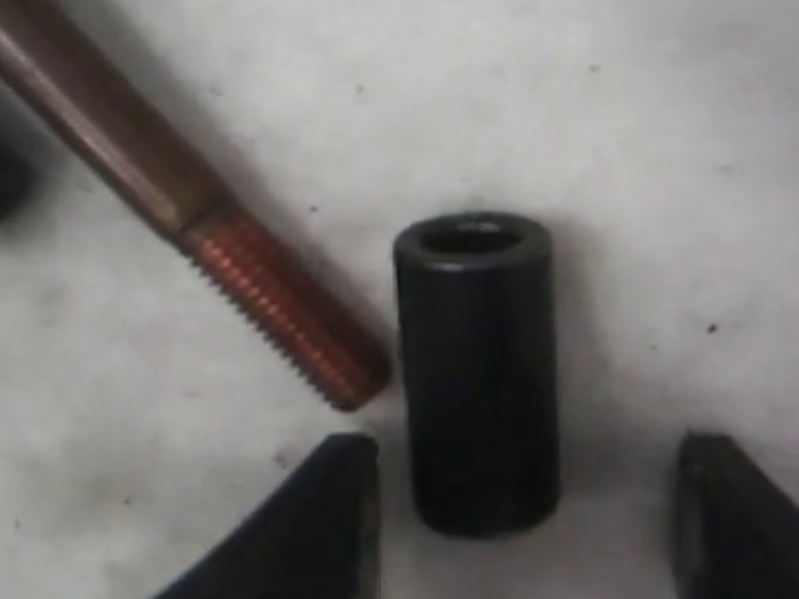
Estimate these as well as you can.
In the real world, how wide is the dark cylinder @ column 471, row 271?
1.7 centimetres
What is the Euclidean distance between the dark cylinder @ column 471, row 271 and the threaded shank @ column 243, row 257?
2.9 centimetres
How long is the threaded shank from one end to the other?
(A) 6.1 centimetres
(B) 2.8 centimetres
B
Tell me how far into the scene the dark cylinder @ column 471, row 271 sits, measured from the camera.
(A) 10.2 centimetres
(B) 15.6 centimetres
(C) 6.7 centimetres
(D) 23.7 centimetres
A
How much does the dark cylinder @ column 471, row 271 measure along its longest side?
(A) 3.7 centimetres
(B) 14.6 centimetres
(C) 1.9 centimetres
(D) 7.4 centimetres
A
